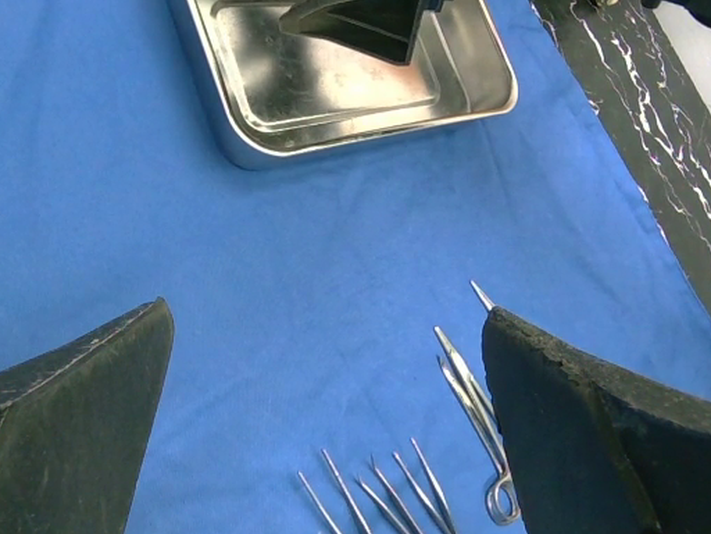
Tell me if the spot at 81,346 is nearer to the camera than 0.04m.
no
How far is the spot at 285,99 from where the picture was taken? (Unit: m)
0.360
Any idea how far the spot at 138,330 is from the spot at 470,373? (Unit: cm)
30.5
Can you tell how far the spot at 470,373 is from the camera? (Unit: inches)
15.4
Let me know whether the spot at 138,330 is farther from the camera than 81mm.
yes
